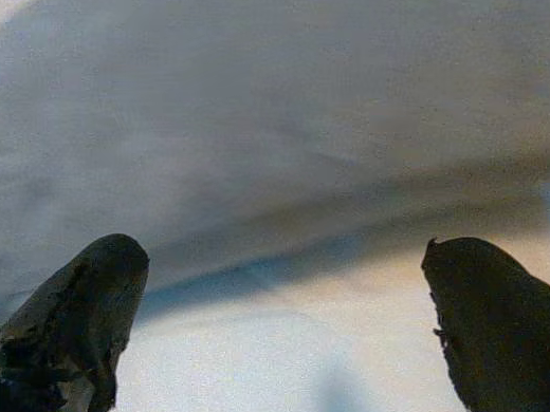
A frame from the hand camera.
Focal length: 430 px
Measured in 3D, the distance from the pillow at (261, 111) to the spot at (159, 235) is 6.4 cm.
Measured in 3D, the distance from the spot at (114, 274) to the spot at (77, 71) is 13.7 cm.
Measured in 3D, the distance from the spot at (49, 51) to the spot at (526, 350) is 21.4 cm.
